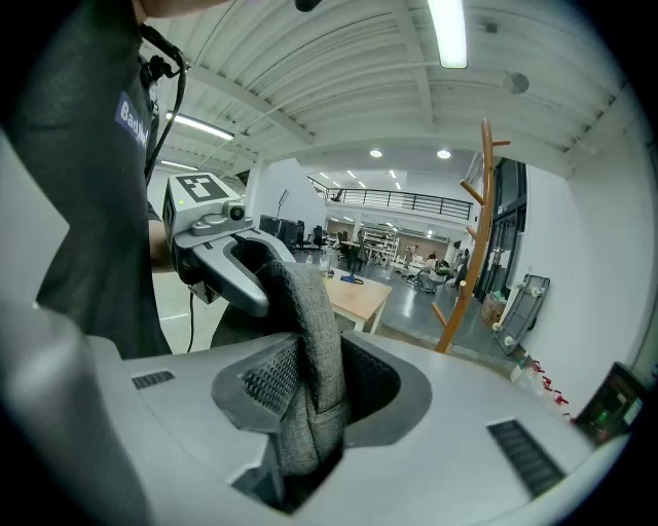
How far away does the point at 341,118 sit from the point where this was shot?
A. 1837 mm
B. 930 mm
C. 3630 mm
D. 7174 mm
A. 1837 mm
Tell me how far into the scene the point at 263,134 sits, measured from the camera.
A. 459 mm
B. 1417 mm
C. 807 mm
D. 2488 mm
D. 2488 mm
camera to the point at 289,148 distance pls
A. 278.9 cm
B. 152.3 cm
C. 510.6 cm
A. 278.9 cm
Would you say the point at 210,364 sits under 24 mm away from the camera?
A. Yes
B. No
B. No
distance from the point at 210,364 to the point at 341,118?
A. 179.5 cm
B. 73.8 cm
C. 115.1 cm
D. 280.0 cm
D. 280.0 cm
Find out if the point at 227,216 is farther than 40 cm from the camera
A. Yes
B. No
B. No
